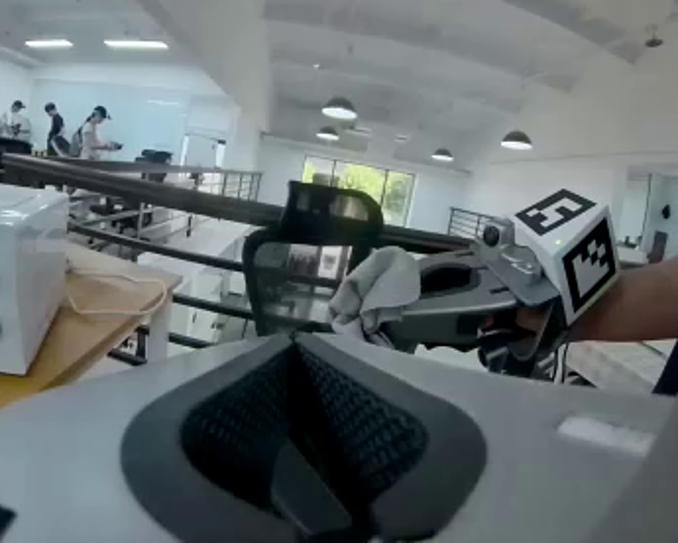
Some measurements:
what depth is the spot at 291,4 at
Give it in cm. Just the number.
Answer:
302.0
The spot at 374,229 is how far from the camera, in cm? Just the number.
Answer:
92.3
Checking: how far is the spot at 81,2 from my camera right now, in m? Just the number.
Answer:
2.356
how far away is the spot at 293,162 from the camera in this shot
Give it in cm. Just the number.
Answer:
564.8
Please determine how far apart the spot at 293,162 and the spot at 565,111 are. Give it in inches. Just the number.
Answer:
213.9
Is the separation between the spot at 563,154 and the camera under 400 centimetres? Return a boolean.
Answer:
False
